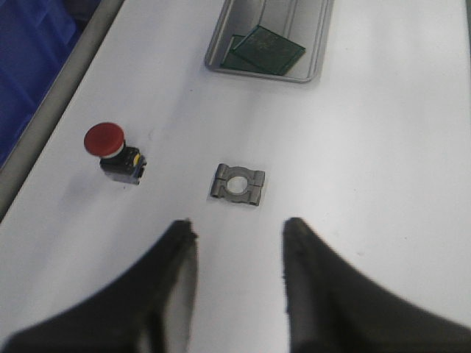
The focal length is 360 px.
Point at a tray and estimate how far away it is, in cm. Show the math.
Pixel: (298, 20)
Endpoints: (216, 28), (324, 42)
Apparent span = √((324 - 216)² + (42 - 28)²) = 109 px
Actual span ≈ 15.0 cm
Distance = focal length × actual span / apparent span = 360 × 15.0 / 109 = 49.5 cm
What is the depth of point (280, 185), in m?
0.393
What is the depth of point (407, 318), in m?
0.065
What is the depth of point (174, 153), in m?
0.423
